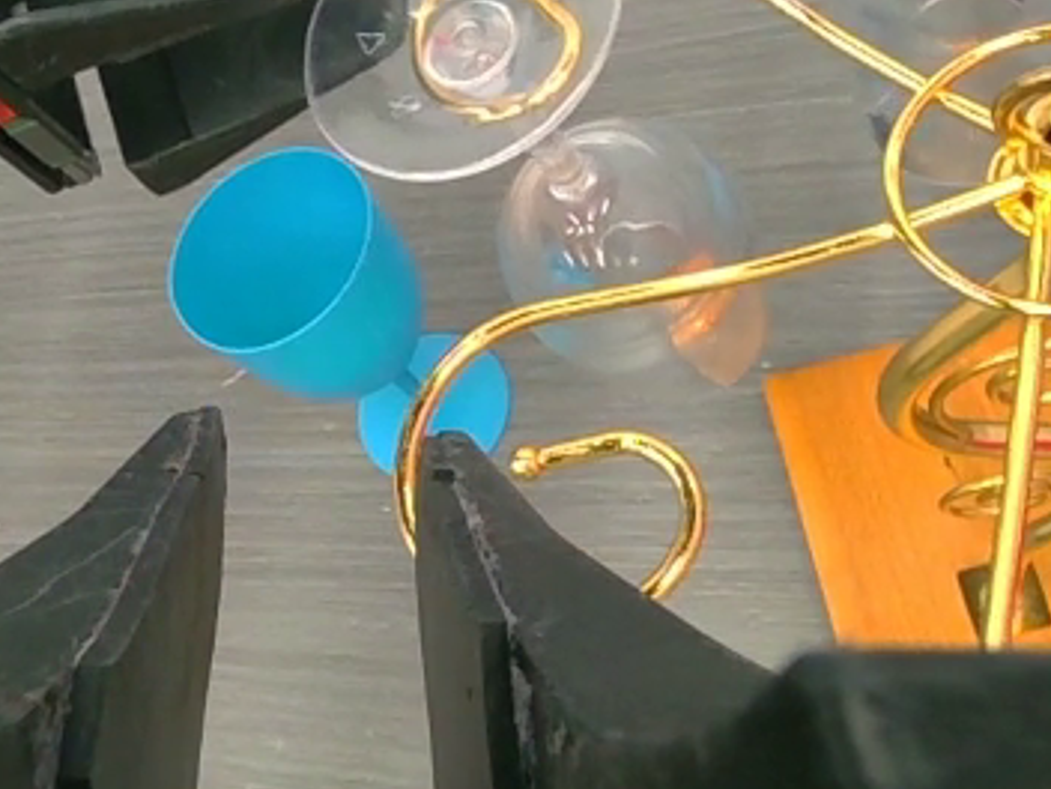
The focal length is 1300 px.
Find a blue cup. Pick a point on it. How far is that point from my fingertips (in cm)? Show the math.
Where the fingertips would meet: at (312, 458), depth: about 14.9 cm
Blue cup: at (291, 276), depth: about 52.7 cm
Ahead = object depth - fingertip depth = 52.7 - 14.9 = 37.8 cm
Right of the fingertips: about -1.7 cm
Down from the fingertips: about -3.1 cm
Total distance = sqrt(ahead^2 + right^2 + down^2) = sqrt(37.8^2 + (-1.7)^2 + (-3.1)^2) = 38.0 cm
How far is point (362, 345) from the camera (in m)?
0.478
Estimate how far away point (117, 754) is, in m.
0.082
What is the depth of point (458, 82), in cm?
26.0
